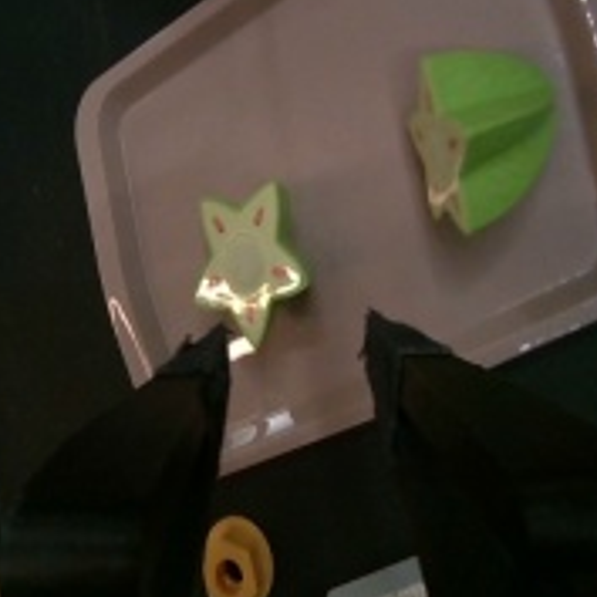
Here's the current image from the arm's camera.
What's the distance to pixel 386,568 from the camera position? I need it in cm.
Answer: Maybe 23.6 centimetres.
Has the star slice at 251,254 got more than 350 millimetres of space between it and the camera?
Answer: nope
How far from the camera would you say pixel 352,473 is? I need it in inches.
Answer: 9.4 inches.
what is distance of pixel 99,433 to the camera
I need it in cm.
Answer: It's roughly 9.0 centimetres from the lens.
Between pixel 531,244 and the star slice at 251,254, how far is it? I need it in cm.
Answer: Just about 11.2 centimetres.
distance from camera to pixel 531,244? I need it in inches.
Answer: About 8.5 inches.
